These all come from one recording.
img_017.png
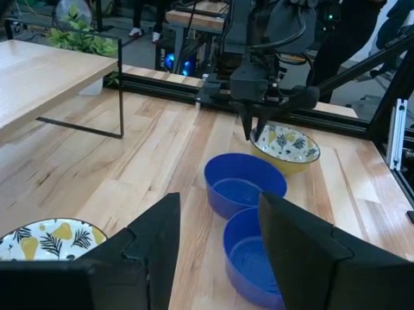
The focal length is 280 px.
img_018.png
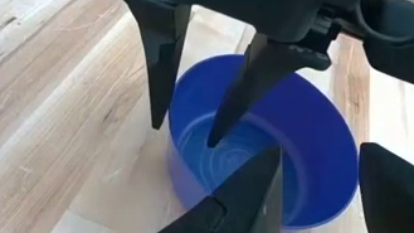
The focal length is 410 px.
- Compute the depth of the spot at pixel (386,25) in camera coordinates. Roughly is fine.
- About 6 inches
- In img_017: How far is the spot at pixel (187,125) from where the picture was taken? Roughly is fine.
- About 24 inches
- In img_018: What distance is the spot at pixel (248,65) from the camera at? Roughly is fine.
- About 7 inches
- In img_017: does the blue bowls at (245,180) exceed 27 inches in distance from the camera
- No
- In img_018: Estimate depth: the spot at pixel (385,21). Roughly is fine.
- About 6 inches
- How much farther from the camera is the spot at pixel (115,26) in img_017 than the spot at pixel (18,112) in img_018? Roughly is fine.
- 138 inches
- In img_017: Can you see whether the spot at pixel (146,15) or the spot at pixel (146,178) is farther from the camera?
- The spot at pixel (146,15)
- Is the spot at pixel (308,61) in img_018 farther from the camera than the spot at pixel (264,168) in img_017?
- No
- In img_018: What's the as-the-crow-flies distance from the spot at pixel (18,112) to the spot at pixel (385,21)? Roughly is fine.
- About 8 inches
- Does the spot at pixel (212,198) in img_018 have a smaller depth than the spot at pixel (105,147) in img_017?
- Yes
